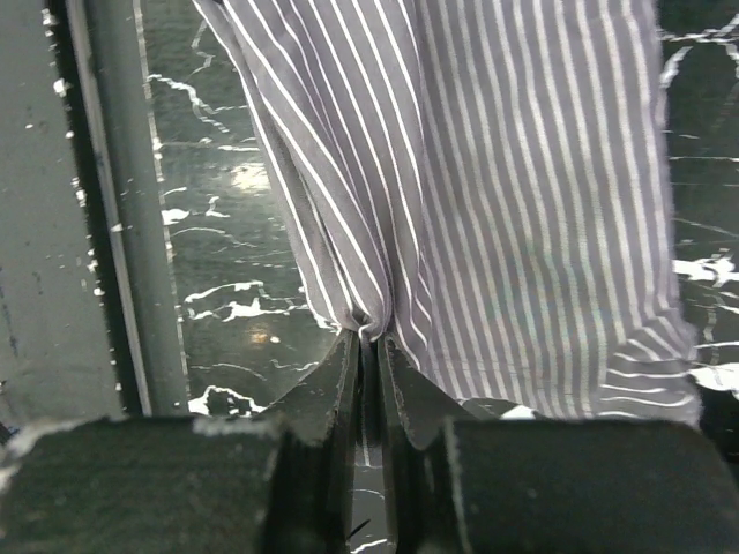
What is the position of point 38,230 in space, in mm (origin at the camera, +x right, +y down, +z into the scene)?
(-172, -27, 230)

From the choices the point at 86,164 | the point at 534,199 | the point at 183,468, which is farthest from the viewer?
the point at 86,164

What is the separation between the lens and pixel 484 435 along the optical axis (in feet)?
0.112

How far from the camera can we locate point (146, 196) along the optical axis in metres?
0.220

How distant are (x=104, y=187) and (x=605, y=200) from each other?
0.753 feet

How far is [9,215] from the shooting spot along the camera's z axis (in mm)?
229

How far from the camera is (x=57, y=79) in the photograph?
20.5 centimetres

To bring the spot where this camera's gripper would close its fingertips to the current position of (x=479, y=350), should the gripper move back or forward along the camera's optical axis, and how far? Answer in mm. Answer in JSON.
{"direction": "forward", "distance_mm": 38}

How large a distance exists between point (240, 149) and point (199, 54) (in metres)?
0.042

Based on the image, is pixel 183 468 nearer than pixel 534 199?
Yes

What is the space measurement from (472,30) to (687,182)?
99mm

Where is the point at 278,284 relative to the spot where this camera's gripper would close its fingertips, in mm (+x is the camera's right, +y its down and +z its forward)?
(-43, -18, 66)

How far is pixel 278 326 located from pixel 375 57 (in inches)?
5.18

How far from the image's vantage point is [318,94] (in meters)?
0.139

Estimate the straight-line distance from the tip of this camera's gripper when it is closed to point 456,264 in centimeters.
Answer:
4.8

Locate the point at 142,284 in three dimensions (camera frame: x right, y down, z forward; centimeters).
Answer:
(-12.2, 0.1, 23.8)

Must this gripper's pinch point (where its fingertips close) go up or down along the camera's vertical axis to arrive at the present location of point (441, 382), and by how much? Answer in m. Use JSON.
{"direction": "down", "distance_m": 0.024}

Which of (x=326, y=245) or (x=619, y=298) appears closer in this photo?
(x=326, y=245)

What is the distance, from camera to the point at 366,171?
0.468 feet

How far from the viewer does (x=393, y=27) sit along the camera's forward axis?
140mm

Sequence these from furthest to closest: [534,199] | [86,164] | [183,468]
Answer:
[86,164] → [534,199] → [183,468]

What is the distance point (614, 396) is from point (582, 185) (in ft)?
0.272

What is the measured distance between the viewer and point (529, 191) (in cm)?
16.1

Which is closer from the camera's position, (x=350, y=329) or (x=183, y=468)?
(x=183, y=468)

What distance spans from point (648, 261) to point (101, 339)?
26.4cm

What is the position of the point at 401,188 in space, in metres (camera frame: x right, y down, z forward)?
(0.009, -0.030, 0.144)

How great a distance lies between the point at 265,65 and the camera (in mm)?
137
